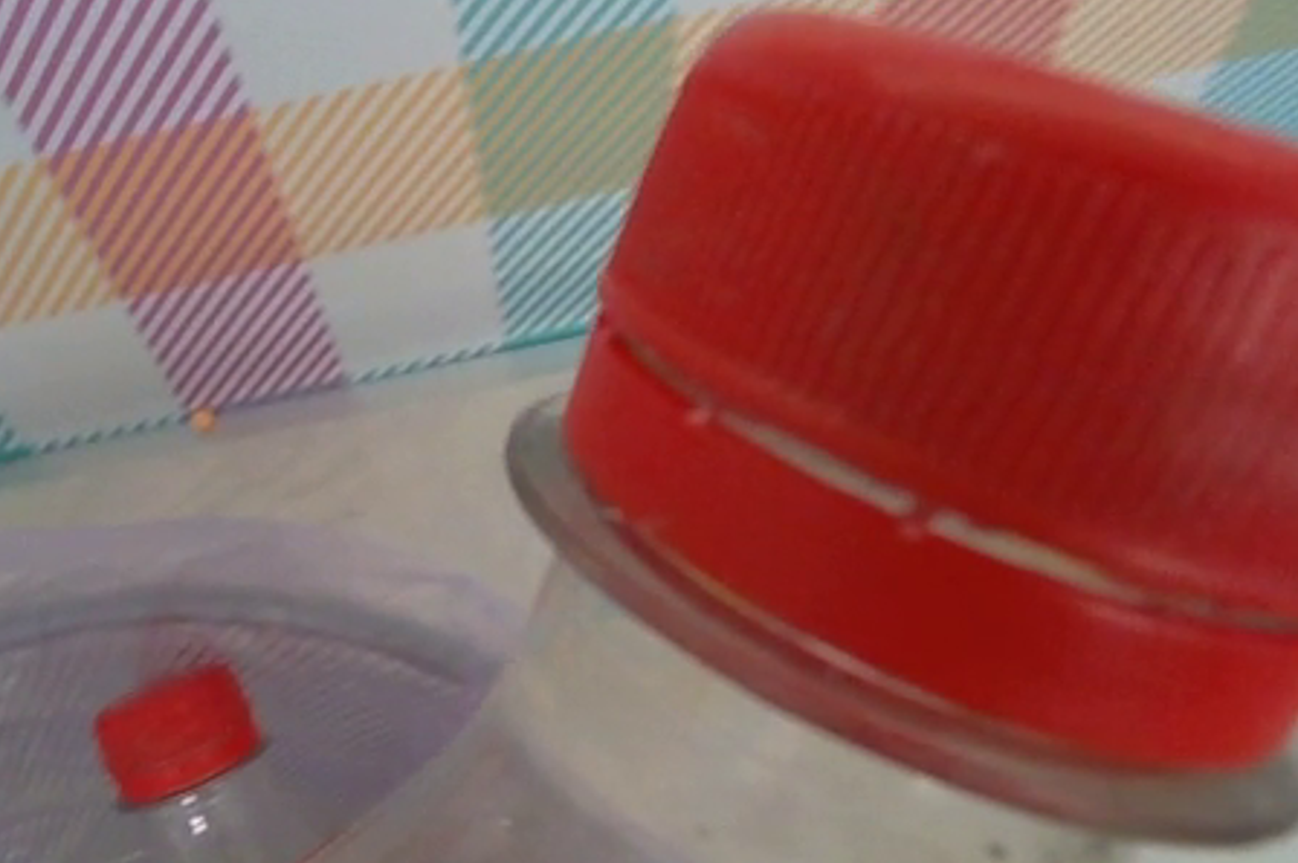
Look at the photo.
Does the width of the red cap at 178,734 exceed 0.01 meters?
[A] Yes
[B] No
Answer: A
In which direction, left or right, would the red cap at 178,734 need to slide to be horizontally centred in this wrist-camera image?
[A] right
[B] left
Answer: A
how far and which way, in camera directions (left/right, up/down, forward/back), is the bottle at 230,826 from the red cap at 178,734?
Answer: Right 0.009 meters, down 0.019 meters and forward 0.004 meters
